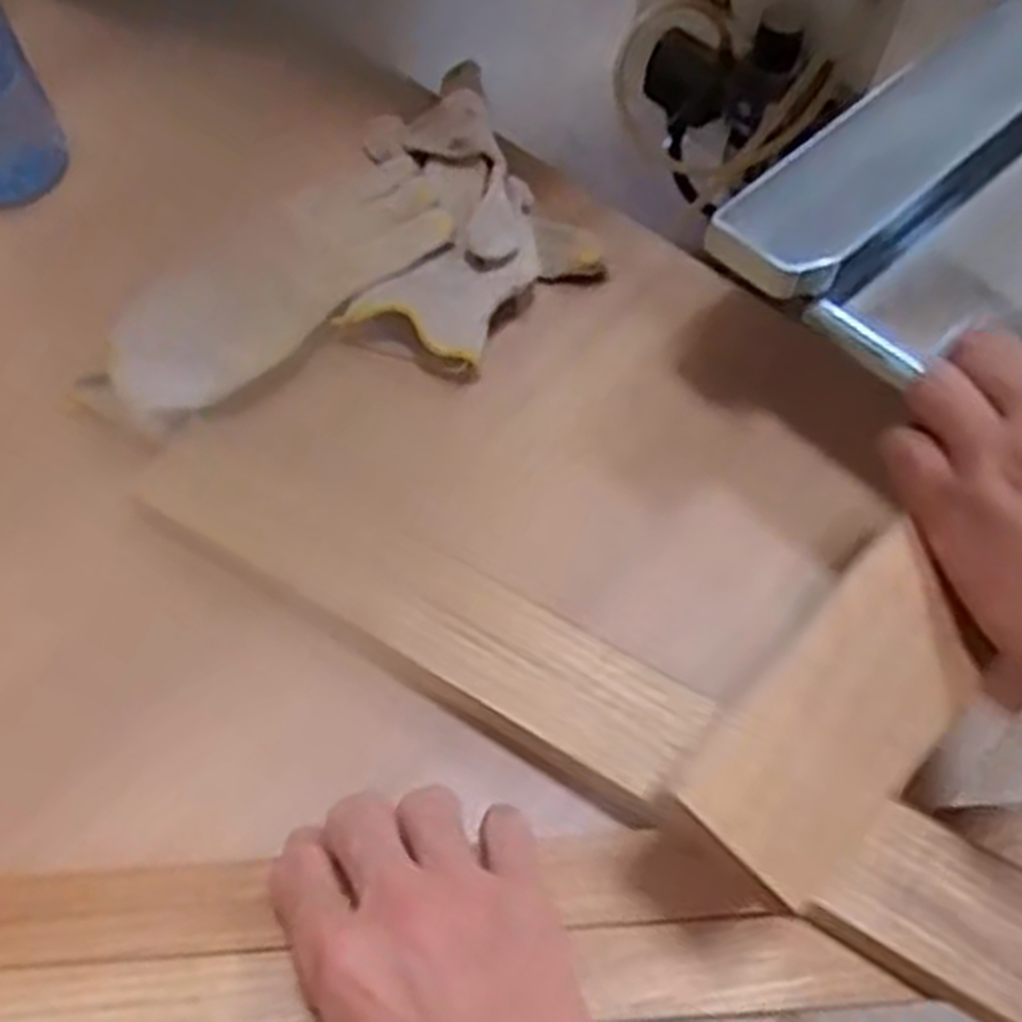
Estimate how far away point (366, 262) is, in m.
0.521
